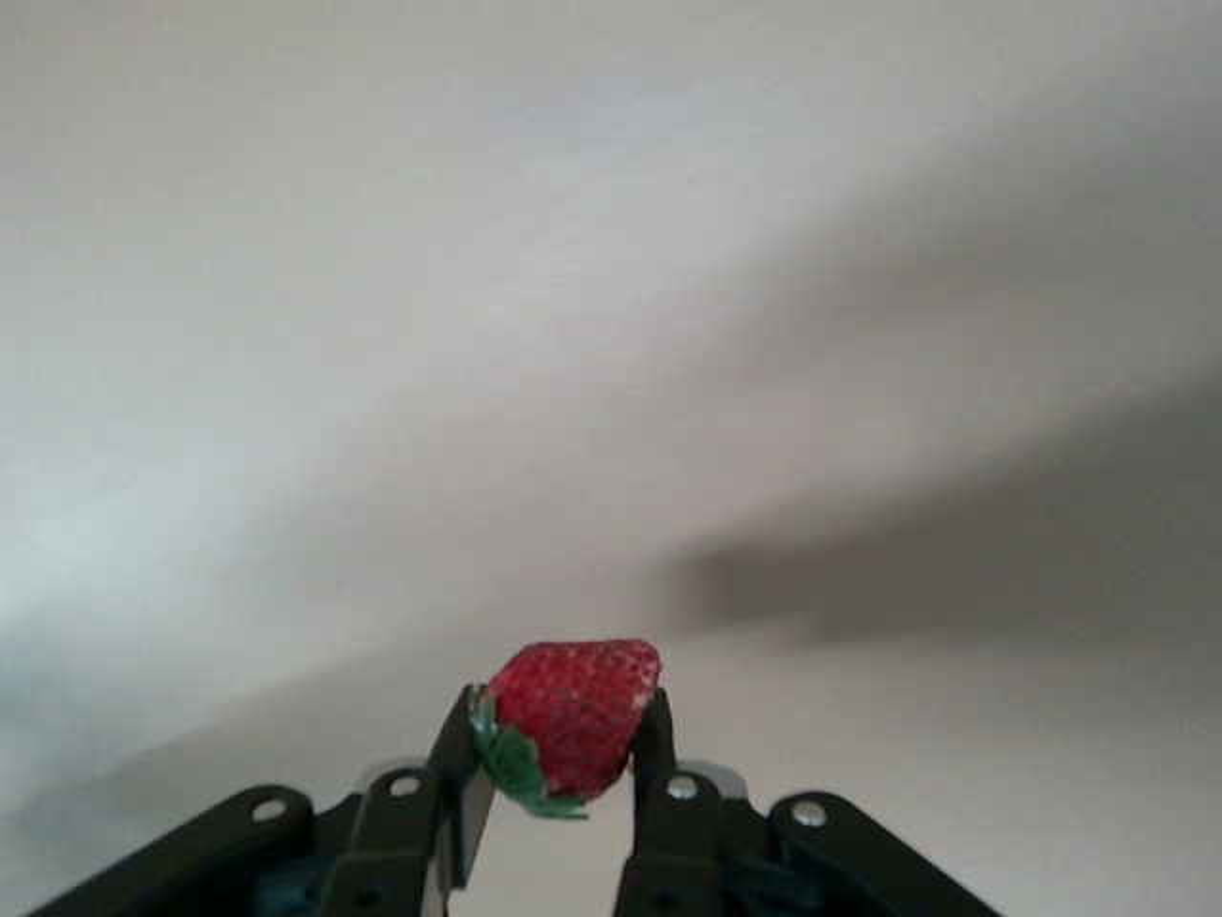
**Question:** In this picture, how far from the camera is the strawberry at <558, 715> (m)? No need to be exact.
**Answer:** 0.13

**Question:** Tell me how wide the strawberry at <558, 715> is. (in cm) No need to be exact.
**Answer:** 3

